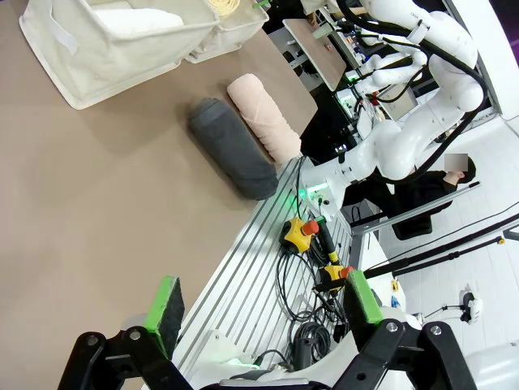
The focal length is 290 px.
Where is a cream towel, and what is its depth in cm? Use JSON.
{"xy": [264, 118], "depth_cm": 62.3}
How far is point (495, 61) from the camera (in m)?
2.83
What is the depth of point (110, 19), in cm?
34.2
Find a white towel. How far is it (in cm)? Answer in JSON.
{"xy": [137, 17], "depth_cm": 38.7}
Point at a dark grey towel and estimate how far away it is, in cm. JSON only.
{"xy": [230, 146], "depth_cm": 48.7}
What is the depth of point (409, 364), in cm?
9.2
